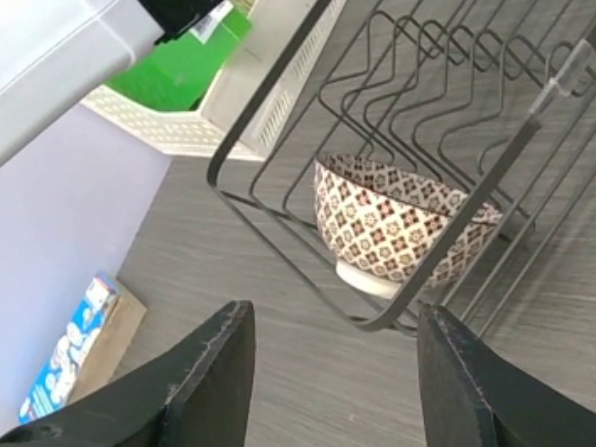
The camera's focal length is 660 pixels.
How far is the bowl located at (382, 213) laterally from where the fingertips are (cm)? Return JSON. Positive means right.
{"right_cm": 2.1}
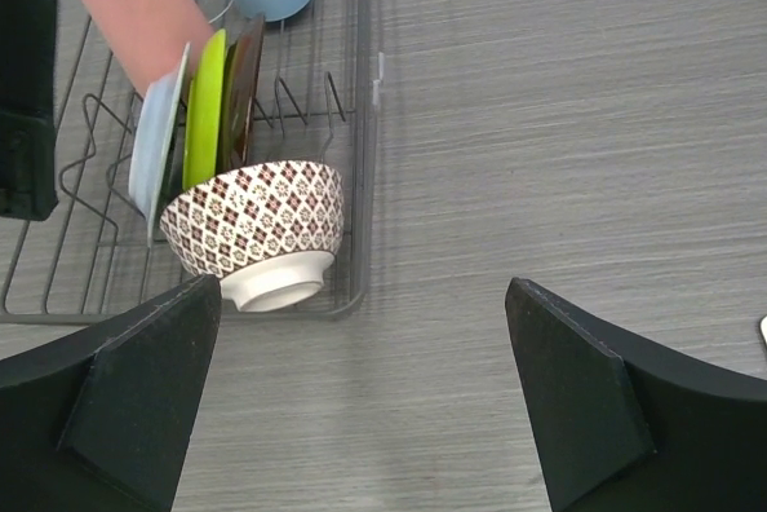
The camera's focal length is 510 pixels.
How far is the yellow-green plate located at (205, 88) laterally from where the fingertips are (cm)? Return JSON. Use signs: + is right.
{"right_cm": -9.5}
